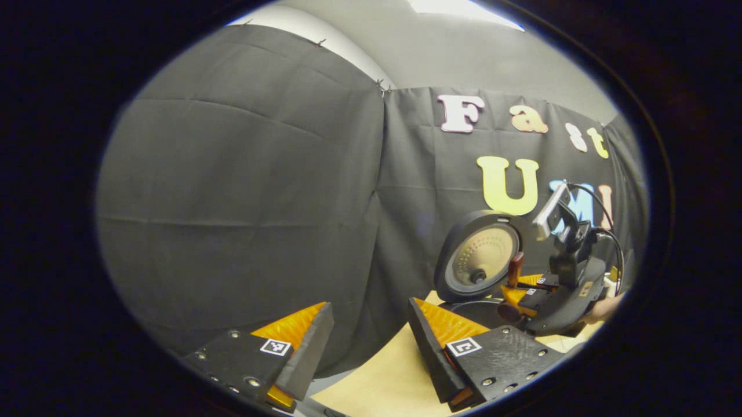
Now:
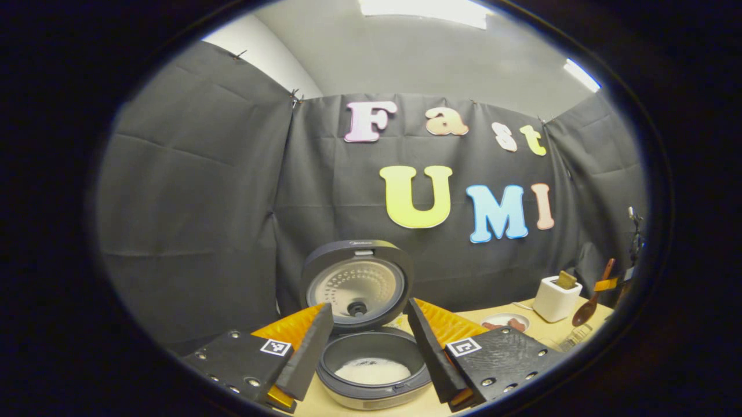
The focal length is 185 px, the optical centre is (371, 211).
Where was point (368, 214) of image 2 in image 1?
[467, 198]
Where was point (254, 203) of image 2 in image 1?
[359, 181]
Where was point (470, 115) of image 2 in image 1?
[547, 114]
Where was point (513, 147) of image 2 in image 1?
[584, 148]
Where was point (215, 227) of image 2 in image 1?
[323, 200]
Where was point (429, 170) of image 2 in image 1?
[519, 163]
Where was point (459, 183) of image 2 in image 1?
[543, 177]
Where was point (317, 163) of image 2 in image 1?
[419, 148]
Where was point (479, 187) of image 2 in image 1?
[559, 182]
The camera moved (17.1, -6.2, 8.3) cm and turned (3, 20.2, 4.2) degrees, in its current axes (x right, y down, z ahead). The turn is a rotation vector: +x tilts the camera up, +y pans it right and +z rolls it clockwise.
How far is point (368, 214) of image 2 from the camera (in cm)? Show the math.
In image 1: (467, 198)
Lens distortion: too large to triangulate
Estimated depth ~ 84.0 cm
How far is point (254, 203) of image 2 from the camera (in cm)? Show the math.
In image 1: (359, 181)
Lens distortion: too large to triangulate
Estimated depth ~ 73.5 cm
